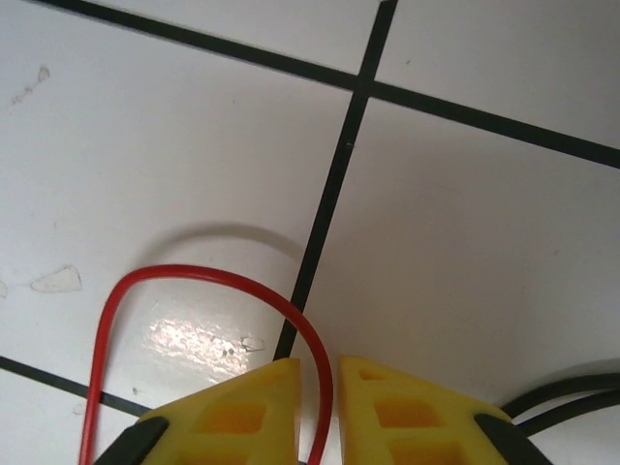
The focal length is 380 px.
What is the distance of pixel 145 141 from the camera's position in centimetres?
9.6

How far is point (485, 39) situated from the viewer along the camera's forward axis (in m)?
0.085

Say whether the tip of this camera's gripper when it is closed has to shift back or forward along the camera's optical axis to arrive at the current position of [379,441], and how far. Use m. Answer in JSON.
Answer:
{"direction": "back", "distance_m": 0.036}

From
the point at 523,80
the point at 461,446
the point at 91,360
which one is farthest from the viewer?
the point at 91,360

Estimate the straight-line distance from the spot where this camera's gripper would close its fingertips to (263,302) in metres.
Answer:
0.023

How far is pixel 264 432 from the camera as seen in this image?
6.0cm

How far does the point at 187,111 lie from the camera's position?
0.309ft

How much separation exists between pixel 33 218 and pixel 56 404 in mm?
54

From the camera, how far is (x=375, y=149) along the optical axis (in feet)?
0.298

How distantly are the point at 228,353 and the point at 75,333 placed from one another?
0.145 ft

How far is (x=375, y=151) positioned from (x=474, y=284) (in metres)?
0.040

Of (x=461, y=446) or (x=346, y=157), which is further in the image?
(x=346, y=157)

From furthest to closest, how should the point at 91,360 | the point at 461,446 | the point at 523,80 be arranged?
the point at 91,360, the point at 523,80, the point at 461,446

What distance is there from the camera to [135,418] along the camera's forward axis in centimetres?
10.8

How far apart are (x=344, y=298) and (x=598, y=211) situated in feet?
0.205

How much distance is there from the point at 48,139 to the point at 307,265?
0.247 feet

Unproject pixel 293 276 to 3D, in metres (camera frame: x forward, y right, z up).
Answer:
(0.097, -0.004, -0.010)

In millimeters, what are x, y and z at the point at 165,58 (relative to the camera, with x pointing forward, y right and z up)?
(93, -35, 44)

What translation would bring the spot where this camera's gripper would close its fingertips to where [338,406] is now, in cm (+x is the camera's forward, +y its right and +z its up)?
(0.7, 0.6, -1.0)

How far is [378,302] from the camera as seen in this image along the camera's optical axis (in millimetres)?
96

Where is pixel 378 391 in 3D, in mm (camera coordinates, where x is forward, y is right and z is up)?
(72, 13, -29)

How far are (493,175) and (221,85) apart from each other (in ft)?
0.224

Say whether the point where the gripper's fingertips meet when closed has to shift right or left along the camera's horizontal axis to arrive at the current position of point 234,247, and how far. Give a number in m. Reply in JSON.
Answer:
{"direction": "left", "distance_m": 0.021}

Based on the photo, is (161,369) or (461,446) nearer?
(461,446)

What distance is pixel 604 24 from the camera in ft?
0.269

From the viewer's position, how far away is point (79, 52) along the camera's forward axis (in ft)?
0.312
